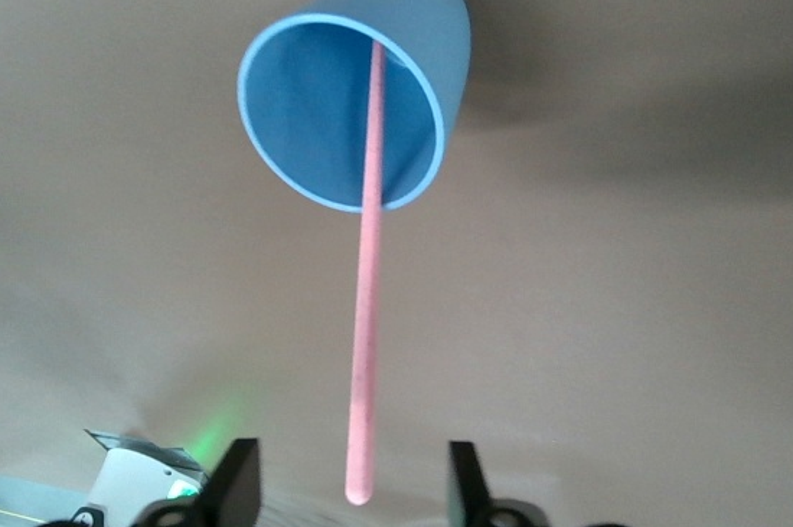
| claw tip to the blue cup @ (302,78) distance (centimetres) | 15.5 |
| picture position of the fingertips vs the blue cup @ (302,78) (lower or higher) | lower |
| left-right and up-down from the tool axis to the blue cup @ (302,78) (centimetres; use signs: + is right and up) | [-2.6, 12.9] |
